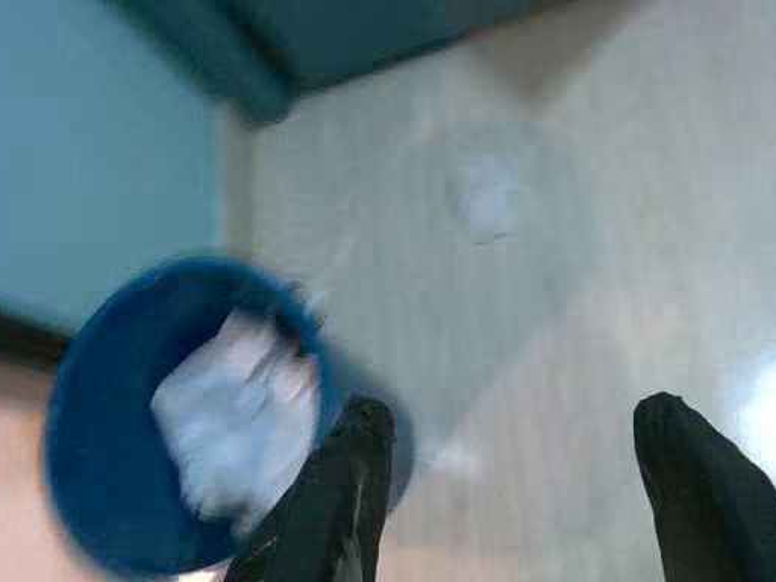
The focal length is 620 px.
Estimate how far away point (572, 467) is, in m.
0.767
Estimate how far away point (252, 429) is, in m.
0.738
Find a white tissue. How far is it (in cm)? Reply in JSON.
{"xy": [235, 409], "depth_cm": 74.0}
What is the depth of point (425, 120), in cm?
93.2
